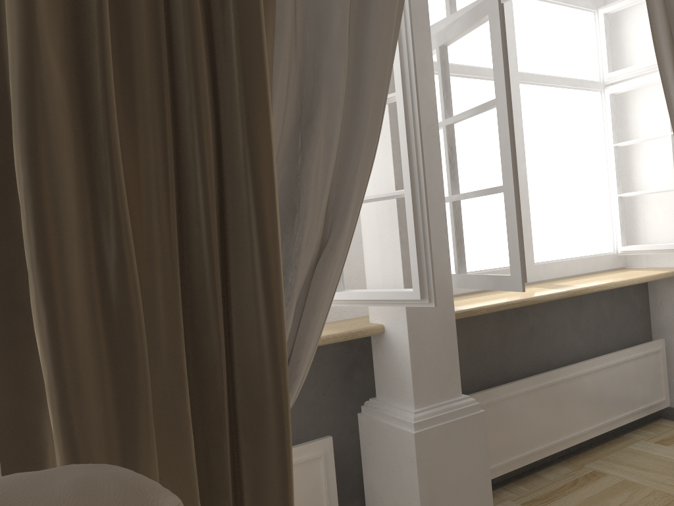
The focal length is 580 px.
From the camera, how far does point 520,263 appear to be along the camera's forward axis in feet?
5.83

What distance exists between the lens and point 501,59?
177 cm

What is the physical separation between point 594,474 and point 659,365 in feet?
2.68

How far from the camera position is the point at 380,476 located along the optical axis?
1900 mm

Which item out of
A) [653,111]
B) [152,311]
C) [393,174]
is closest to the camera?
[152,311]

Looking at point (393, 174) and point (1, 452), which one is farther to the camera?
point (393, 174)

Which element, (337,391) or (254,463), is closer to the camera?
(254,463)

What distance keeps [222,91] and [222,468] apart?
2.23 ft

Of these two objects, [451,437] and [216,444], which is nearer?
[216,444]

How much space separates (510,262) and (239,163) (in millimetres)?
1069

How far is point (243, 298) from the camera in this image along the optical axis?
3.45 feet

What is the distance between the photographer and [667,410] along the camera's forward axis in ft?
10.2

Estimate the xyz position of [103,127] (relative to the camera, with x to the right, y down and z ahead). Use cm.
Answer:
(-36, -19, 91)

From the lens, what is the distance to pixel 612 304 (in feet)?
9.73

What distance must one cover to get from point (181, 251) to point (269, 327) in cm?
21

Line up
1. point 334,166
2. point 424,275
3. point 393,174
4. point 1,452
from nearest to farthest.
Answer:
point 1,452 → point 334,166 → point 424,275 → point 393,174

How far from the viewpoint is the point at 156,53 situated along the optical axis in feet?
3.33

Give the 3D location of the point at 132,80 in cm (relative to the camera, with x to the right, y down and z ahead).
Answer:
(-34, -29, 98)

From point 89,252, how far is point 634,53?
3.13 meters

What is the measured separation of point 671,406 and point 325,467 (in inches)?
85.0

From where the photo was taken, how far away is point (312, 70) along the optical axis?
1.26 m

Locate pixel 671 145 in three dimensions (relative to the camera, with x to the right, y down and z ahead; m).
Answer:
(1.65, -0.53, 2.87)

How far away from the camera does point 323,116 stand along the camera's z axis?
4.02ft
